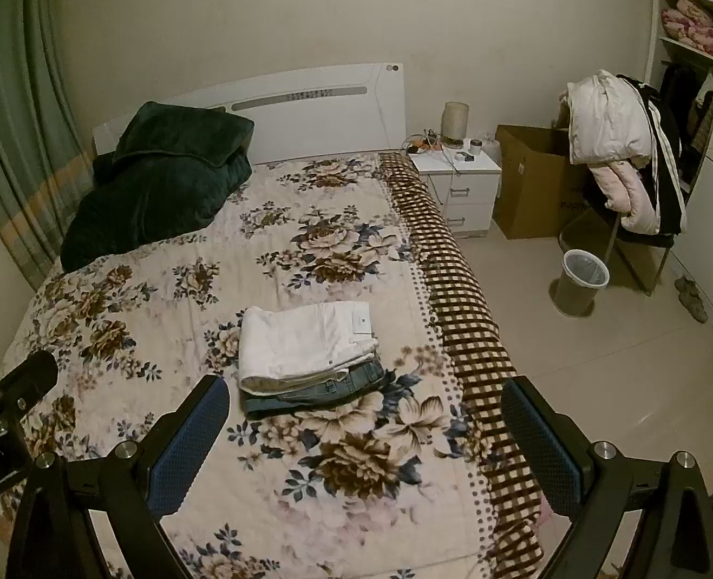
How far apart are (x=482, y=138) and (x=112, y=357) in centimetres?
197.5

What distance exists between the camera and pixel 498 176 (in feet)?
4.865

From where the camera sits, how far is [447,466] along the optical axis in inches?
20.46

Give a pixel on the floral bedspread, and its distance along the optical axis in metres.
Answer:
(161, 294), 0.879 metres

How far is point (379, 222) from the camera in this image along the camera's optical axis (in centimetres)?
108.6

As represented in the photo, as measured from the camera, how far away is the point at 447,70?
1365 mm

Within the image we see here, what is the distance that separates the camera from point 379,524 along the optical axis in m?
0.463

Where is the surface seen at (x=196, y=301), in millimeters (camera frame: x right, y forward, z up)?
(-457, 861, -36)

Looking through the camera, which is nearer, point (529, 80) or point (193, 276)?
point (193, 276)

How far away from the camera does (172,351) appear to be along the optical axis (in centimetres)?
73.6

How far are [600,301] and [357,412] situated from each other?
1.533 m

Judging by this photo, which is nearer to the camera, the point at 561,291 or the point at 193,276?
the point at 193,276

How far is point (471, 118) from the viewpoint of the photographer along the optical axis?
1.571 m

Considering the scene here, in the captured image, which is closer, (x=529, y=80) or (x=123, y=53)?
(x=123, y=53)

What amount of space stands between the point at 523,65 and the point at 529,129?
0.406m

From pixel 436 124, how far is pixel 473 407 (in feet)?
4.976

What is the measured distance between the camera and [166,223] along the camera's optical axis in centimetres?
107.0

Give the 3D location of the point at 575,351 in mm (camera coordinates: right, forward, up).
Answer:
(997, 1240, -293)
